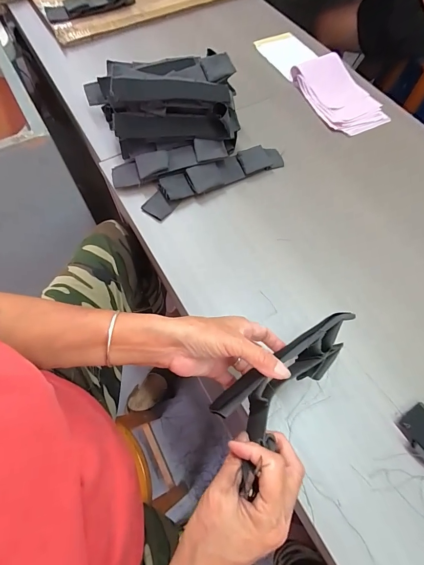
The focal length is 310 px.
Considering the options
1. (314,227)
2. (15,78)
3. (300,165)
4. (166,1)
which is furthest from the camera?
(166,1)

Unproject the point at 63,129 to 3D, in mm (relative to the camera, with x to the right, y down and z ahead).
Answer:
(-659, -681, 1372)

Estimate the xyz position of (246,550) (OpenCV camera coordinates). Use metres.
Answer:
(0.025, 0.193, 0.222)

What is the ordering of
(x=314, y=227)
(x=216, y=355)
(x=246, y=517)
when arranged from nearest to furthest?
(x=246, y=517), (x=216, y=355), (x=314, y=227)

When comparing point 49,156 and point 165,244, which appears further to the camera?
point 49,156

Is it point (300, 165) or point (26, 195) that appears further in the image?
point (26, 195)

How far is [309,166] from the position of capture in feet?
1.78

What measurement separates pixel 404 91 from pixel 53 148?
1207 mm

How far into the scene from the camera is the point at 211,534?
0.746 ft

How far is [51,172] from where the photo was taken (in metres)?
0.63

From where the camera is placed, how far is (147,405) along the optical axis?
1037 mm

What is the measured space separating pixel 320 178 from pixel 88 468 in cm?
50.5

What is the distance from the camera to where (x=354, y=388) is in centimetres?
40.0

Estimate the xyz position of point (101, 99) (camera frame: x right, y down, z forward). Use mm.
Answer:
(-213, -352, 595)

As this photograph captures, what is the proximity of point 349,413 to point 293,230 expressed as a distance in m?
0.27

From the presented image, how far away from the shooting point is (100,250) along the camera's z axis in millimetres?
545

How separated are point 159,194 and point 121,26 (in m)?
0.57

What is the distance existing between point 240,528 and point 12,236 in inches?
26.22

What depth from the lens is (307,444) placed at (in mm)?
367

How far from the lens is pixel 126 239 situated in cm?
57.5

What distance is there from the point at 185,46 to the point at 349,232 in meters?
0.71

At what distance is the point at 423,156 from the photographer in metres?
0.52

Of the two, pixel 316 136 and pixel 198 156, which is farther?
pixel 316 136
